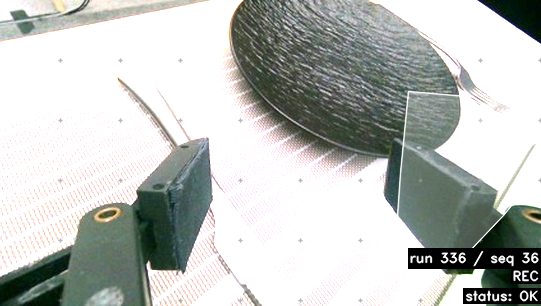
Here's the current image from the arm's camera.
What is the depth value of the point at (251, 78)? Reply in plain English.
Estimated at 19.3 cm.
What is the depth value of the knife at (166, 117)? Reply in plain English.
Depth: 18.5 cm.
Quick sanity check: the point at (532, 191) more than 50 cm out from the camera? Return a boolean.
False
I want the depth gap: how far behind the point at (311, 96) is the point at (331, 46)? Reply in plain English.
Close to 4.4 cm.
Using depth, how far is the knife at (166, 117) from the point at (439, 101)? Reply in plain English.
That's roughly 22.5 cm.
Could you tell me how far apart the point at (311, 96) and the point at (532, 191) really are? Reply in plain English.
Around 20.1 cm.
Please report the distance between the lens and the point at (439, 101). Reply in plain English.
About 24.0 cm.
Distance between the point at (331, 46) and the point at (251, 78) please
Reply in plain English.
Approximately 10.8 cm.
